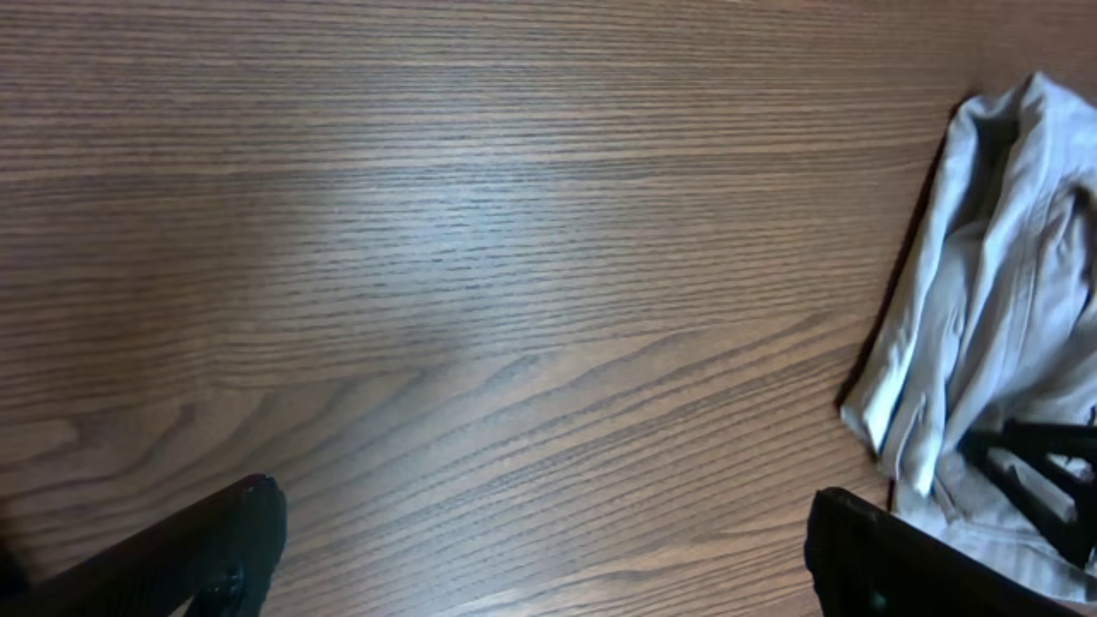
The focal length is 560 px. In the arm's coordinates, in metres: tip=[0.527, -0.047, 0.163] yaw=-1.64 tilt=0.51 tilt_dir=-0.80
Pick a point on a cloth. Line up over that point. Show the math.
Cloth: pixel (984, 348)
Where the gripper would land: (419, 355)
Error right in the image ≈ 0.346 m
Error up in the image ≈ -0.009 m
Image right, in the arm's axes = (cos(yaw), sin(yaw)) = (cos(-1.64), sin(-1.64)) = (-0.069, -0.998)
Image up, in the arm's axes = (-sin(yaw), cos(yaw)) = (0.998, -0.069)
Move = error right × image right + error up × image up = 0.346 × (-0.069, -0.998) + (-0.009) × (0.998, -0.069) = (-0.033, -0.345) m
New position = tip + move = (0.527, -0.047) + (-0.033, -0.345) = (0.494, -0.392) m
Distance to move = √((-0.033)² + (-0.345)²) = 0.347 m
Already lined up (within 0.02 m)? 0.347 ≥ 0.02, so no
